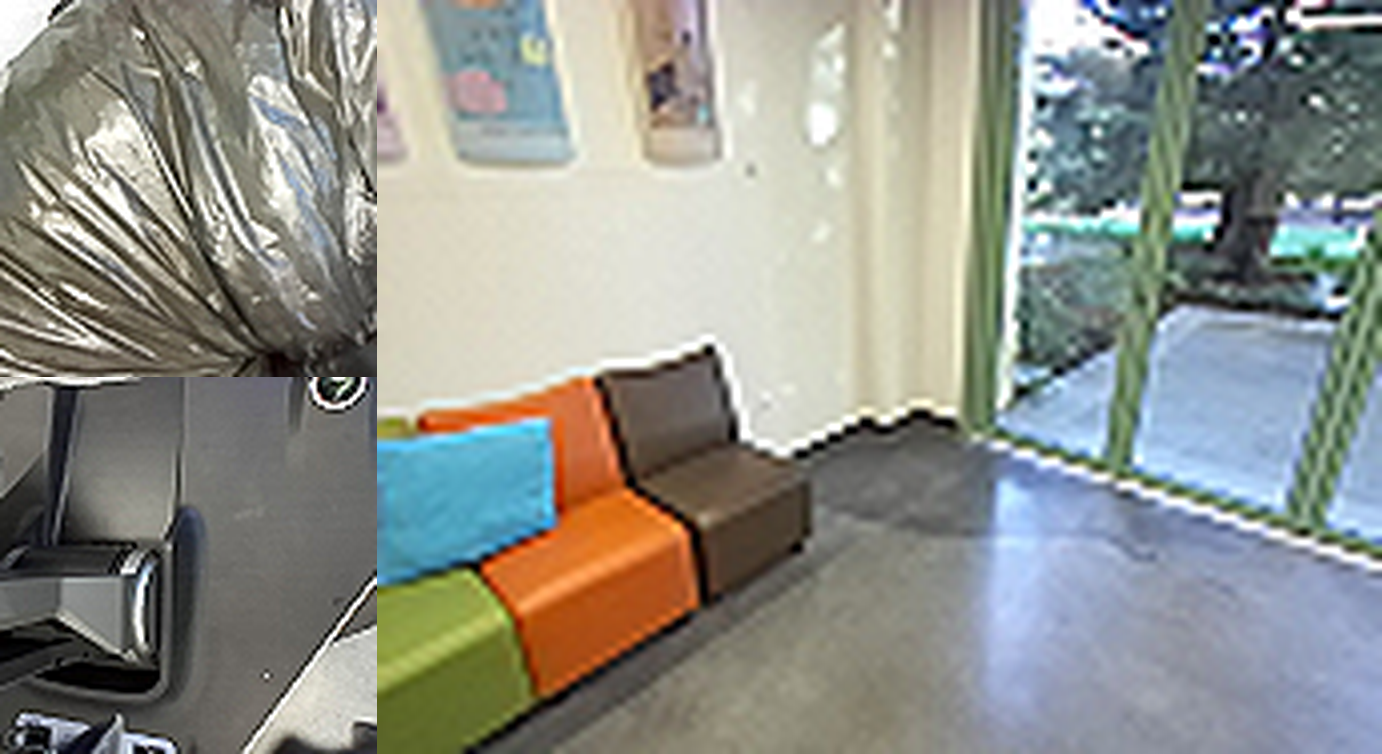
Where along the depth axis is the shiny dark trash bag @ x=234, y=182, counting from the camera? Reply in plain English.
Roughly 11.9 centimeters.

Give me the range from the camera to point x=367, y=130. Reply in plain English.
Its depth is about 11.4 centimeters.

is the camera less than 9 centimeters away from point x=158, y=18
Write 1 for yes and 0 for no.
0

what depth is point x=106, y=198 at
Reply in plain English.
Roughly 12.7 centimeters from the viewpoint.

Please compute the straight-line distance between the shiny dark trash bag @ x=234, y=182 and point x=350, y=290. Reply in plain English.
The distance is about 5.3 centimeters.

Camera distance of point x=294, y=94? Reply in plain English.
Around 11.8 centimeters.

